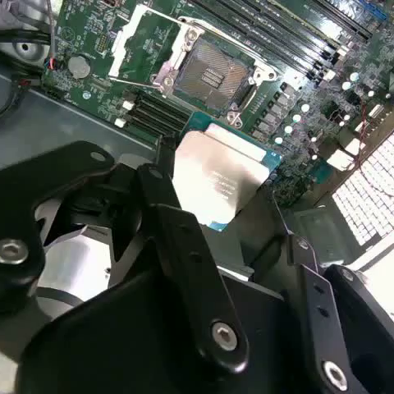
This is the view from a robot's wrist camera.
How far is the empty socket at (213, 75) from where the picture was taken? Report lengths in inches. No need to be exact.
12 in or so.
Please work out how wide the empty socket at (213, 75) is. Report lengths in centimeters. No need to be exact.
Close to 6 cm.
